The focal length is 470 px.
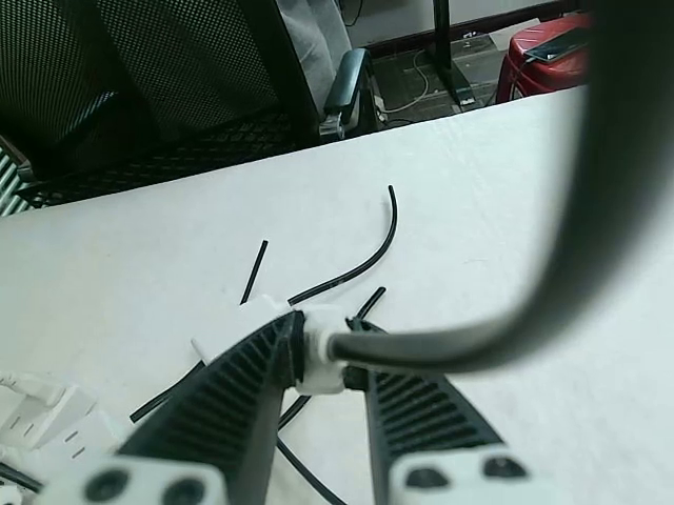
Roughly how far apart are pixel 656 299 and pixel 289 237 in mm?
218

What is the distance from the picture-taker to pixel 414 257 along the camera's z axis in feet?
0.963

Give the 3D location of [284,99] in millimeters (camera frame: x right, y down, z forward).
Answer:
(-73, -186, 575)

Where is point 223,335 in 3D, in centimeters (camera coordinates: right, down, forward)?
(-6.3, 4.2, 24.4)

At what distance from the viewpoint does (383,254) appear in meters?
0.298

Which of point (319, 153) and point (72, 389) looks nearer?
point (72, 389)

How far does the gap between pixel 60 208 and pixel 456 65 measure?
1.425 meters

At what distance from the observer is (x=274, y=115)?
1.928 feet

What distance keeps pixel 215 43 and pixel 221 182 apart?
23.0cm

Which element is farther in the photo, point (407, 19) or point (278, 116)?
point (407, 19)

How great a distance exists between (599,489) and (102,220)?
1.217ft

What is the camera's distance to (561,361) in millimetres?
233

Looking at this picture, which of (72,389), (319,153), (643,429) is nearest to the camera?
(643,429)

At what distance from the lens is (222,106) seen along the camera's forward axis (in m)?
0.583

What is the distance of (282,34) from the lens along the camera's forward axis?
51.8cm

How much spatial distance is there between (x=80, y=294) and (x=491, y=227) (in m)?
0.277

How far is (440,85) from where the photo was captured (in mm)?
1504

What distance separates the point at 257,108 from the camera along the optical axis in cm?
58.4

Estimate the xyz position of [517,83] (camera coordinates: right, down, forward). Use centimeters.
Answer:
(36.5, -36.0, 101.2)

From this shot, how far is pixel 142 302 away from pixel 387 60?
5.165 ft

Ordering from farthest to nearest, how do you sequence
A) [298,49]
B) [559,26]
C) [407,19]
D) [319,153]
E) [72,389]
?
[407,19], [559,26], [298,49], [319,153], [72,389]

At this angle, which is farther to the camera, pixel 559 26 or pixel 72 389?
pixel 559 26

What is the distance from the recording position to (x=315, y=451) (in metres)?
0.225
